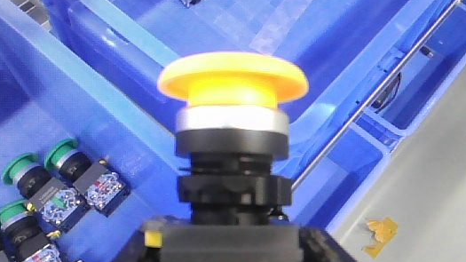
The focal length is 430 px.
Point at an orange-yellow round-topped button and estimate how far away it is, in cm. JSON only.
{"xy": [212, 77], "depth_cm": 9.2}
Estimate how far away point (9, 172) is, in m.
0.402
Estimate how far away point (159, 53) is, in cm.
31.0
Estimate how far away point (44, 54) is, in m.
0.304
